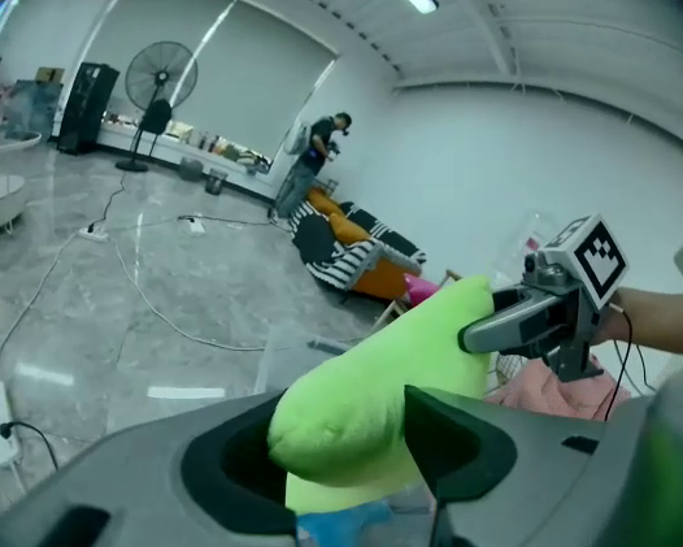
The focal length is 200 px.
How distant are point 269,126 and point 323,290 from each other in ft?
8.55

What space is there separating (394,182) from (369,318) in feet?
5.35

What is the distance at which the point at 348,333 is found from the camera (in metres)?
1.19

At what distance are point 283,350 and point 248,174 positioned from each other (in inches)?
111.59

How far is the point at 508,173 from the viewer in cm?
120.0

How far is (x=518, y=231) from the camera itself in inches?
36.71

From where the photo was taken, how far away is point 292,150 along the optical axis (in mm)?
2019

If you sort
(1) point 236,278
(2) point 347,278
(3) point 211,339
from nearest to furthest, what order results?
(3) point 211,339, (1) point 236,278, (2) point 347,278

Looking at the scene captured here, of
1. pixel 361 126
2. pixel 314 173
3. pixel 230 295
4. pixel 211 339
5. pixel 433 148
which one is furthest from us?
pixel 361 126

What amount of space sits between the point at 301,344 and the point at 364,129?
3.35 metres

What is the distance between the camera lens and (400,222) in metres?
1.96

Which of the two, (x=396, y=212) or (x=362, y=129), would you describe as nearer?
(x=396, y=212)

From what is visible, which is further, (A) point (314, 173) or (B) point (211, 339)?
(A) point (314, 173)

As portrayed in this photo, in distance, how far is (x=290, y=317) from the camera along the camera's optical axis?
3.394 feet

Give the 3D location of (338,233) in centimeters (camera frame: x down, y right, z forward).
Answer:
(-30.1, -2.4, 144.5)

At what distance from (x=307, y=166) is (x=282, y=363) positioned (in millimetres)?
2217

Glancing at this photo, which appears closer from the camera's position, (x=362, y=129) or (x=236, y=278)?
(x=236, y=278)

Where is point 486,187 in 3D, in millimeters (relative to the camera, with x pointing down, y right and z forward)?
(-733, 1180, 1335)

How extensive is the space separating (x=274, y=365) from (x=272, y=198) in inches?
115.77

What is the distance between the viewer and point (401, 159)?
2.16 metres

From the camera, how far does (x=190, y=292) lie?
2.559 ft

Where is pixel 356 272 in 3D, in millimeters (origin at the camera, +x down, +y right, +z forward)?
(-10, 101, 1318)

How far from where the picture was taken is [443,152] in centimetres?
172.8
